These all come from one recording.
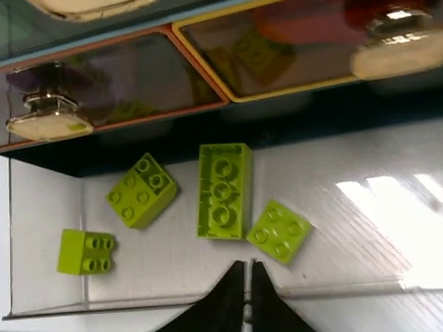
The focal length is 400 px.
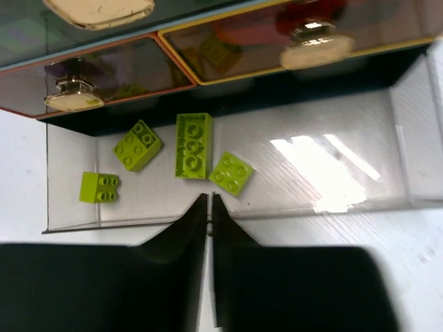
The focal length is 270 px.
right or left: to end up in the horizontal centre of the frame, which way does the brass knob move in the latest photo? Left.
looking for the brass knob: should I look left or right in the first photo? Right.
